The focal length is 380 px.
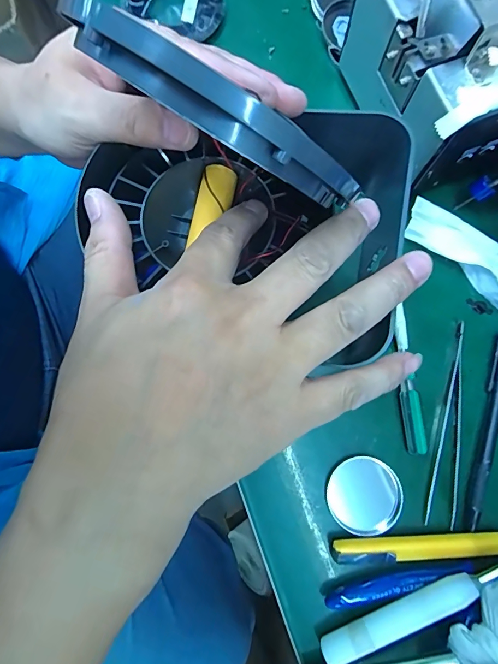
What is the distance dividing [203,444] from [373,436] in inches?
5.87

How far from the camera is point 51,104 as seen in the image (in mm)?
207

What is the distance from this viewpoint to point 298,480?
0.254 metres

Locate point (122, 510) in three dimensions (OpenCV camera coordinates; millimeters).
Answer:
(-47, 67, 141)

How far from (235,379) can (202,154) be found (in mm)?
151

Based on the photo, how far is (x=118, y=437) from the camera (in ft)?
0.472

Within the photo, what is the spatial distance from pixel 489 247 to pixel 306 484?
0.214 meters

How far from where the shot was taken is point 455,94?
213mm

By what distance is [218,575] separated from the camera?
408 mm

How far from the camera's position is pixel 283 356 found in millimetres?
161

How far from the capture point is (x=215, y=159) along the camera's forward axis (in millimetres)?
233

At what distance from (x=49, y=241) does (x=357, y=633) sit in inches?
16.63

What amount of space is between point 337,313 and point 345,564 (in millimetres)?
175

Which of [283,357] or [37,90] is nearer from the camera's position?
[283,357]

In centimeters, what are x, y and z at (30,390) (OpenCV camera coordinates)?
(-20.5, 5.5, 35.5)

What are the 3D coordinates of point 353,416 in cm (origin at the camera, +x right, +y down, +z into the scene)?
(7.1, 5.8, 25.8)

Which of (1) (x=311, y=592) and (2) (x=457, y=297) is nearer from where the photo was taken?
(1) (x=311, y=592)

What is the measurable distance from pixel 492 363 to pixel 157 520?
0.240m

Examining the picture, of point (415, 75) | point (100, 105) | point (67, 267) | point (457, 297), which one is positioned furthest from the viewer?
point (67, 267)

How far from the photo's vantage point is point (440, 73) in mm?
217

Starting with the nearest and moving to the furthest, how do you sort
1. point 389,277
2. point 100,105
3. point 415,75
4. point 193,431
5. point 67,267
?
point 193,431
point 389,277
point 100,105
point 415,75
point 67,267

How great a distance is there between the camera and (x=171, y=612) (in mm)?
364
